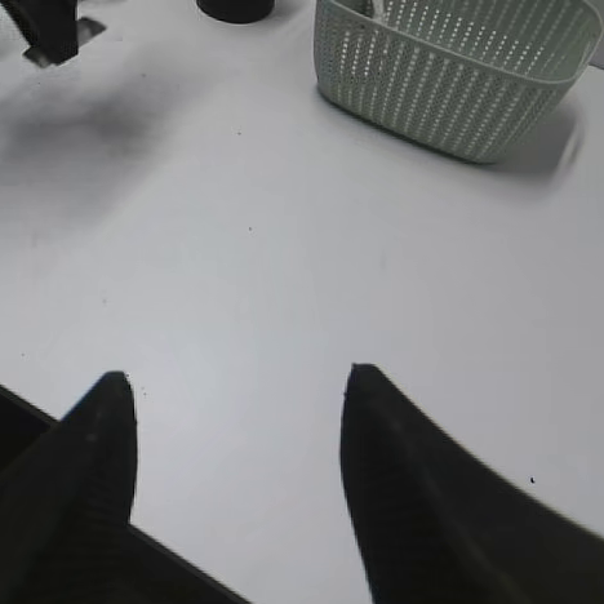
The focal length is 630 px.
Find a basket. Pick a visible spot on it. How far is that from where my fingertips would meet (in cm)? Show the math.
Where the fingertips would meet: at (243, 419), depth ≈ 12.1 cm
Basket: at (453, 66), depth ≈ 44.1 cm
Forward = object depth - fingertip depth = 44.1 - 12.1 = 32.0 cm
Right of the fingertips ≈ 14.2 cm
Down from the fingertips ≈ -17.7 cm
Total distance = √(forward² + right² + down²) = √(32.0² + 14.2² + (-17.7)²) = 39.2 cm
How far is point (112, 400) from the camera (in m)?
0.10
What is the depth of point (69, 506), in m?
0.08
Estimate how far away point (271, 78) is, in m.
0.55
